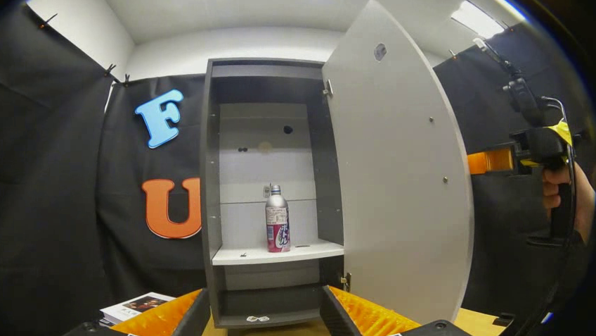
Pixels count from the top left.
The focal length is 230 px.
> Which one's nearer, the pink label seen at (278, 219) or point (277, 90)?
the pink label seen at (278, 219)
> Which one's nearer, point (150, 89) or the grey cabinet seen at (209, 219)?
the grey cabinet seen at (209, 219)
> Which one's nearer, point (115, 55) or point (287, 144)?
point (287, 144)
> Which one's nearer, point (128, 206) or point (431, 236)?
point (431, 236)
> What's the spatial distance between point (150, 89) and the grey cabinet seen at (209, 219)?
107.1 cm
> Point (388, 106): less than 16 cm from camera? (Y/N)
N
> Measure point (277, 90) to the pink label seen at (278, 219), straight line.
48.2 cm
